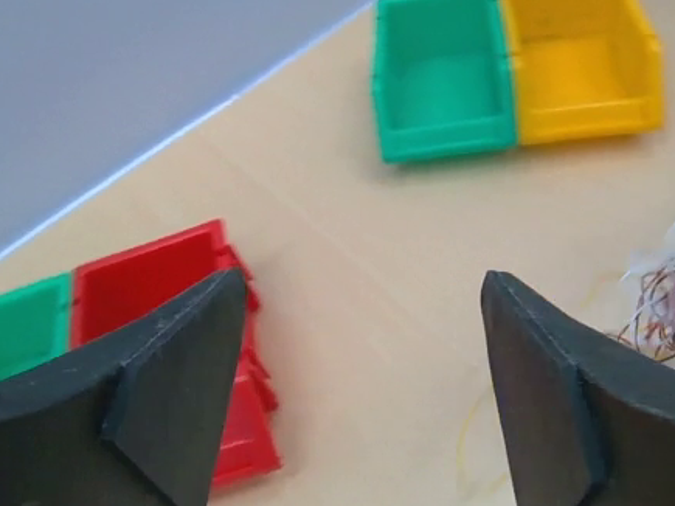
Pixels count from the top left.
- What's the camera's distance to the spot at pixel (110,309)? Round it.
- Roughly 19 in.
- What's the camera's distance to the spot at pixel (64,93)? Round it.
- Roughly 23 in.
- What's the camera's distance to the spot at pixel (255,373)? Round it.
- Roughly 16 in.
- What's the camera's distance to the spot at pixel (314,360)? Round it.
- Roughly 18 in.
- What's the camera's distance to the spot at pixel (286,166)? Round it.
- Roughly 24 in.
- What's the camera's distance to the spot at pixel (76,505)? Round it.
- Roughly 3 in.
